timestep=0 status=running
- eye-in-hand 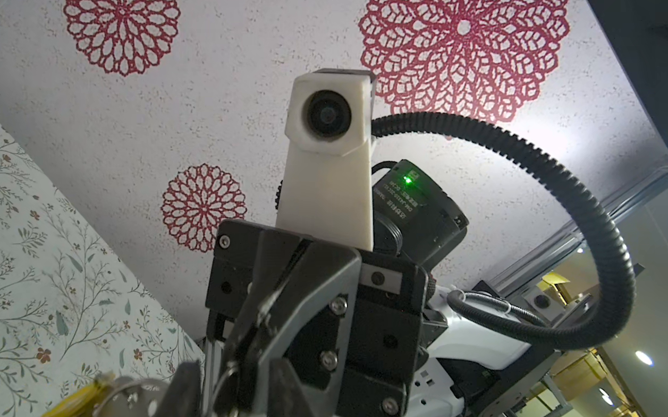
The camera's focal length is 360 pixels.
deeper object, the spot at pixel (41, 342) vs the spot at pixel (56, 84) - The spot at pixel (56, 84).
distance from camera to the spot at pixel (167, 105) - 60.3 centimetres.
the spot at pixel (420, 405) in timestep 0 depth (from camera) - 48.7 centimetres.
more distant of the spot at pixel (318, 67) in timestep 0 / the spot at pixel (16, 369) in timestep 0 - The spot at pixel (318, 67) in timestep 0.
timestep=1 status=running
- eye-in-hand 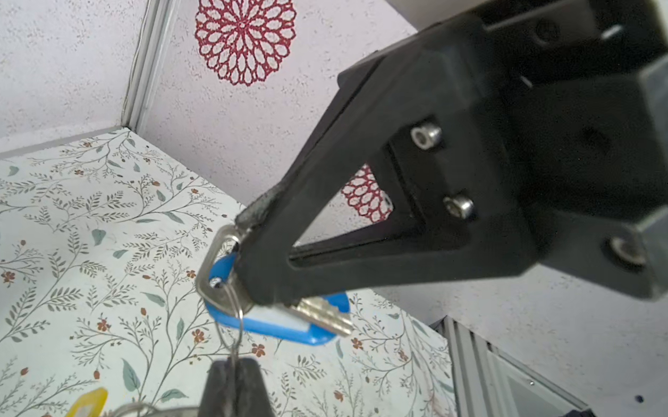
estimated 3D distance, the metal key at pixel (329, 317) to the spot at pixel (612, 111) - 8.4 centimetres.
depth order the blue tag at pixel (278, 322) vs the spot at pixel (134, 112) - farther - The spot at pixel (134, 112).
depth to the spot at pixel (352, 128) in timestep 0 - 16.3 centimetres.
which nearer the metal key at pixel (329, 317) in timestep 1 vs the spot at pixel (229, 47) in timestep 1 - The metal key at pixel (329, 317) in timestep 1.
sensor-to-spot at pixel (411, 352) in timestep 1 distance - 60.3 centimetres.
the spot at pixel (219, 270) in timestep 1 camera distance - 10.7 centimetres.
